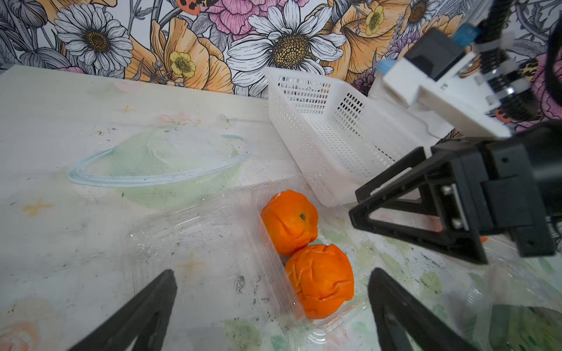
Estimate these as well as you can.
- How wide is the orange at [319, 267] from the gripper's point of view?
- 60mm
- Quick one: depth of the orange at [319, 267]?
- 198mm
